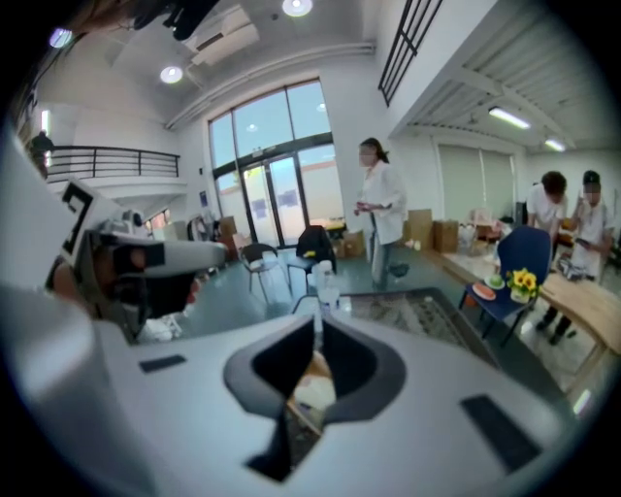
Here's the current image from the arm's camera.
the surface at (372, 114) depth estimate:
8 ft
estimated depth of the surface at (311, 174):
11 ft
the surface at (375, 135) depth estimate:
9 ft
